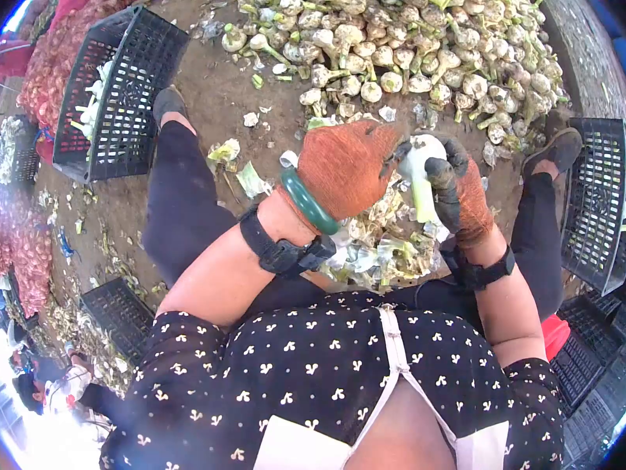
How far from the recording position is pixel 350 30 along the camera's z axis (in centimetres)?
34.4

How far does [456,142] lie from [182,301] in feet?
1.09

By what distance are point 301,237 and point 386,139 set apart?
10.9 centimetres

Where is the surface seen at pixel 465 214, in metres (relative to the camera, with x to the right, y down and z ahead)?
(0.158, -0.021, 0.213)

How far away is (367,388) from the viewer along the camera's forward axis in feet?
0.48

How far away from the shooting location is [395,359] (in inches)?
6.42

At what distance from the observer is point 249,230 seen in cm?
20.9

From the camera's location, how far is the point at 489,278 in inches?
8.84

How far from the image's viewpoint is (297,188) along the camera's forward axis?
197 mm

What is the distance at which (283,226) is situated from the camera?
20.2cm

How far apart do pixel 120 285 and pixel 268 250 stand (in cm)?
80.6

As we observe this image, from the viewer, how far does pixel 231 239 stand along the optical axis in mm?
217

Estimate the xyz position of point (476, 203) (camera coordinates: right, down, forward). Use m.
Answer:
(0.170, -0.033, 0.207)

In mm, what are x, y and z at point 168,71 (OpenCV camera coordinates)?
(-388, -437, 446)

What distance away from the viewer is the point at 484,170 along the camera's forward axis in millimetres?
489

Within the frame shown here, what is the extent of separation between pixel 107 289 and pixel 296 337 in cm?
82.0

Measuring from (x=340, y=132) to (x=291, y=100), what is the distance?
40.9 centimetres

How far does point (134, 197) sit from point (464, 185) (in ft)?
2.64
